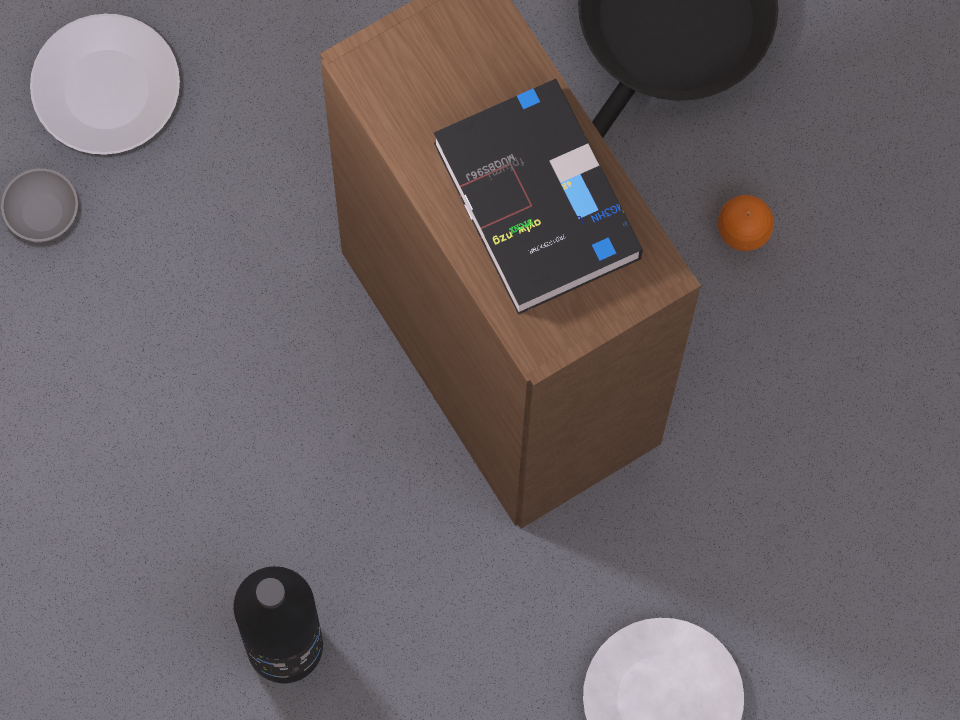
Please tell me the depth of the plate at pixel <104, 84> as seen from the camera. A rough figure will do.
About 13 feet.
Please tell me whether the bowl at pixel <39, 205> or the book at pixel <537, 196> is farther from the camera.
The bowl.
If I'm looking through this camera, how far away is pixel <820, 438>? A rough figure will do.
About 13 feet.
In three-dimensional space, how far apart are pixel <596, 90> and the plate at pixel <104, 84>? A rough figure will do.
About 2 feet.
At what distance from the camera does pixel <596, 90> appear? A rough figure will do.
About 13 feet.
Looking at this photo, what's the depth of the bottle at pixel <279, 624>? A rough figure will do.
About 12 feet.
